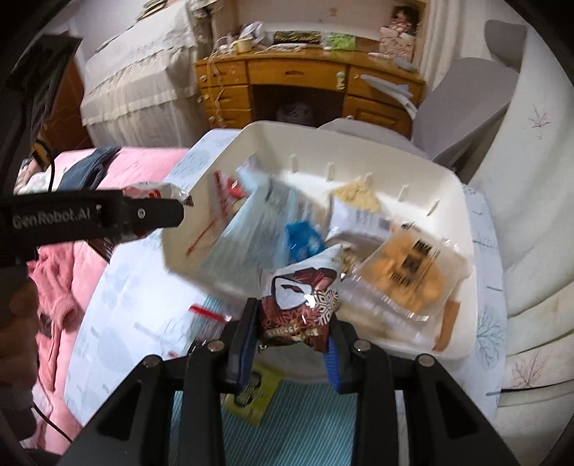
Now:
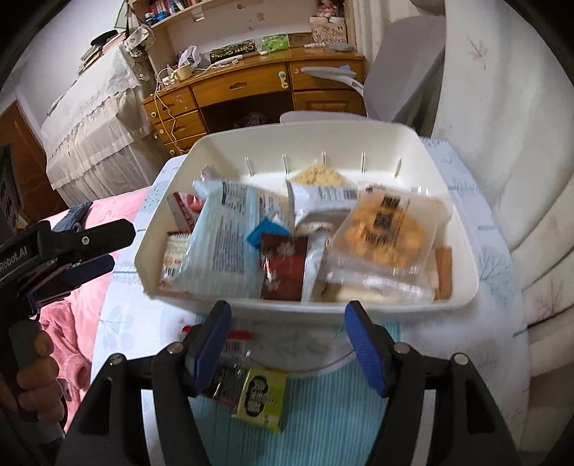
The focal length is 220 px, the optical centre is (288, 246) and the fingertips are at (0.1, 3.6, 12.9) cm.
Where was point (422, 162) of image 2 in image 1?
[458, 214]
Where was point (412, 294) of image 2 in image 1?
[415, 338]
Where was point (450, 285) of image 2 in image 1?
[449, 337]
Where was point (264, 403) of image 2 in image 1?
[253, 397]
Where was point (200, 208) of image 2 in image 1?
[238, 195]
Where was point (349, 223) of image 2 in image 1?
[379, 255]
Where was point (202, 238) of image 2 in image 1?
[240, 230]
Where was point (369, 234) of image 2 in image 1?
[396, 273]
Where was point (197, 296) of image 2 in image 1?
[220, 284]
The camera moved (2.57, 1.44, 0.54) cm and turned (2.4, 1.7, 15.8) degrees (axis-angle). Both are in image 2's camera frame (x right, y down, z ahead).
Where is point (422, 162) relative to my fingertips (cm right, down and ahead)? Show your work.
In image 1: (458, 214)
Lens distortion: too large to triangulate
Depth by eye ≈ 21.7 cm
Right of the camera ≈ 16.4 cm
Down from the camera ≈ -10.3 cm
From the fingertips = (right, down, depth) − fingertips = (16.4, -10.3, 21.7) − (0.1, 3.6, 12.9) = (16.3, -13.9, 8.8) cm
Would the fingertips close on that exact spot? no
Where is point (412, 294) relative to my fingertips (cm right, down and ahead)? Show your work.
In image 1: (415, 338)
Lens distortion: too large to triangulate
Depth by eye ≈ 14.4 cm
Right of the camera ≈ 9.3 cm
Down from the camera ≈ 3.6 cm
From the fingertips = (right, down, depth) − fingertips = (9.3, 3.6, 14.4) − (0.1, 3.6, 12.9) = (9.2, 0.0, 1.5) cm
Would the fingertips close on that exact spot? no
